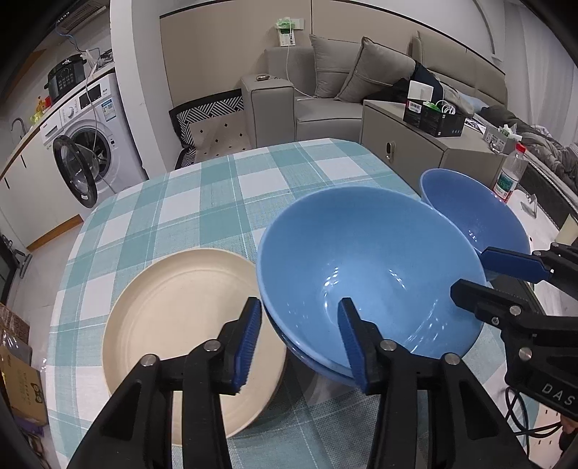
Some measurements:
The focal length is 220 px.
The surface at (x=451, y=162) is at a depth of 446 mm.
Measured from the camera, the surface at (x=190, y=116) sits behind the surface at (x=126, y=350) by 1101 mm.
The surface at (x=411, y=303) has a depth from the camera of 174 mm.
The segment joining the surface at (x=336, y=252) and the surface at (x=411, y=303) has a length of 84 mm.
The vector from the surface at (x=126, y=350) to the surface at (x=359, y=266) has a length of 264 mm.
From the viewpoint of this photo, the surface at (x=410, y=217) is 188 mm away.
